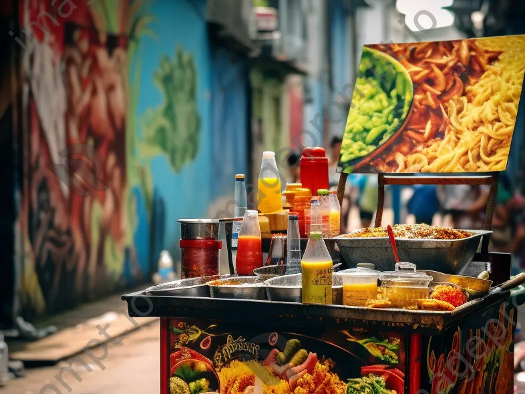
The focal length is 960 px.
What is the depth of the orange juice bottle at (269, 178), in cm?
472.3
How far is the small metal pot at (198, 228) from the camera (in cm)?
442.2
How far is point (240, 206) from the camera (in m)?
4.805
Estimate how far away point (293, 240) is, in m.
4.438
